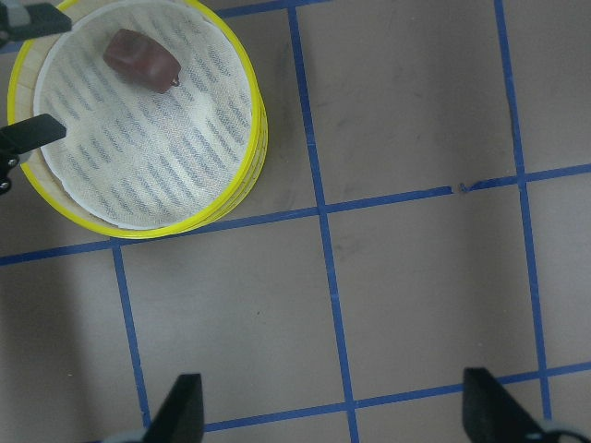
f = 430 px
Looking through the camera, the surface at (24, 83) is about 14.6in away.
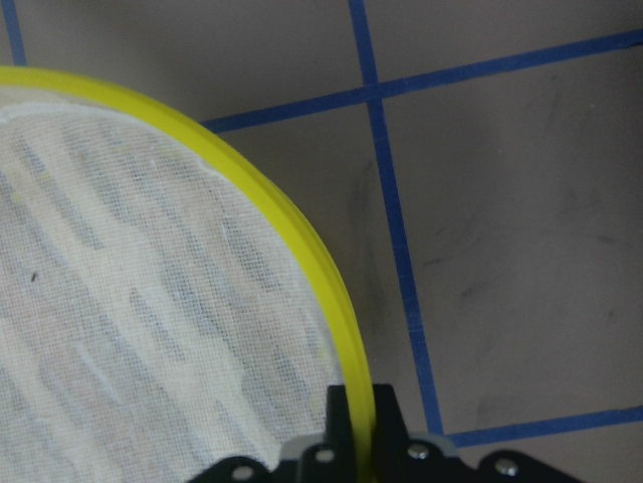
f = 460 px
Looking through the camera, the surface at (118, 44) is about 12.7in away.
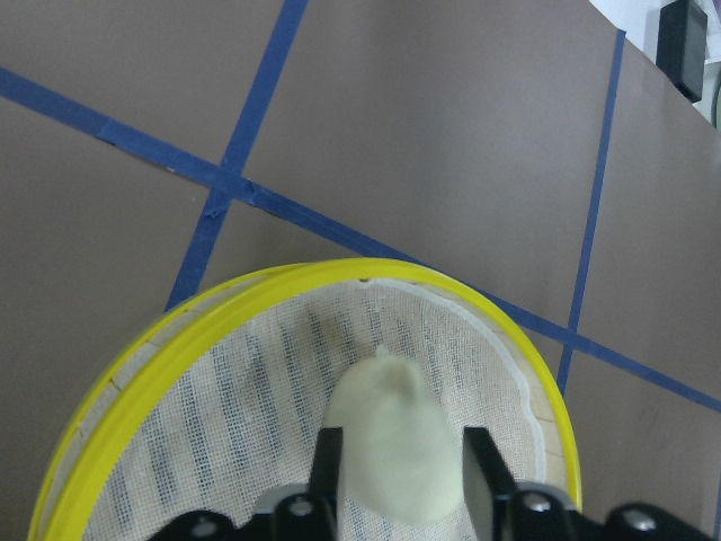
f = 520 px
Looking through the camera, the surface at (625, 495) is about 14.4in away.
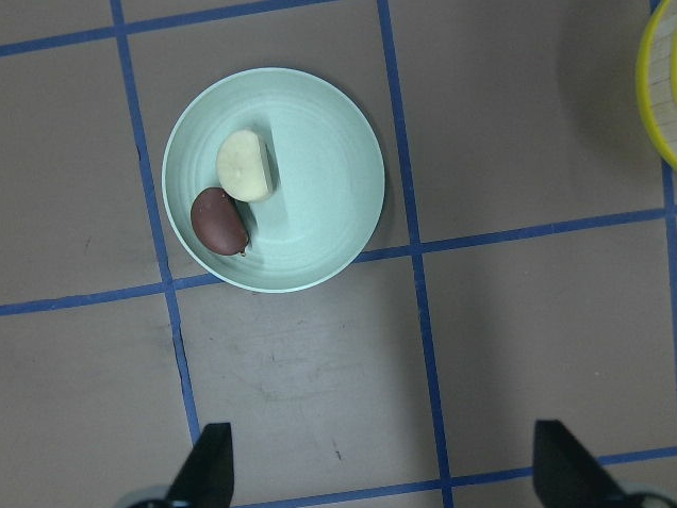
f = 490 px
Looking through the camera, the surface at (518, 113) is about 17.9in away.
